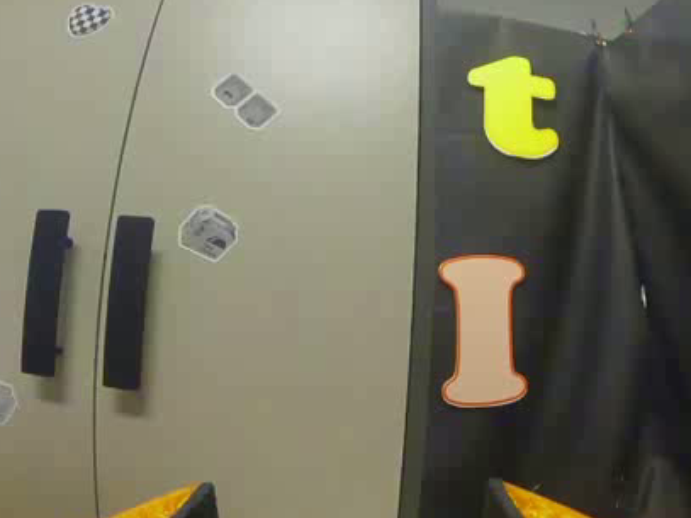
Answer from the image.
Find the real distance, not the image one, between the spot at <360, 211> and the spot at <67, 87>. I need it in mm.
308 millimetres
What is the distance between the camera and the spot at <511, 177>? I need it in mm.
1128 millimetres
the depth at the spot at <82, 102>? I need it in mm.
441 millimetres
